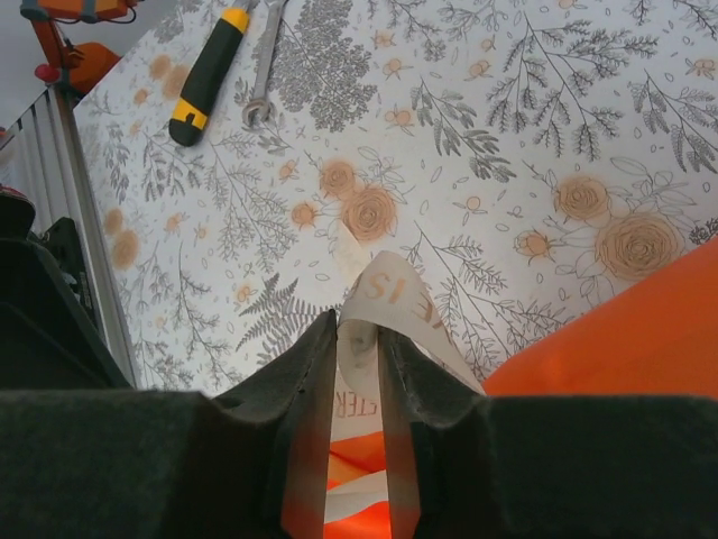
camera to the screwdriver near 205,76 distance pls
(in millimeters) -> The camera is 415 millimeters from the screwdriver near 205,76.
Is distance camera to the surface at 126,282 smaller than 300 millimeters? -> no
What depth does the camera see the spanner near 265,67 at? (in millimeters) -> I'd estimate 403 millimeters.
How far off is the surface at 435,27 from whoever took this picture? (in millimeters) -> Approximately 334 millimeters.
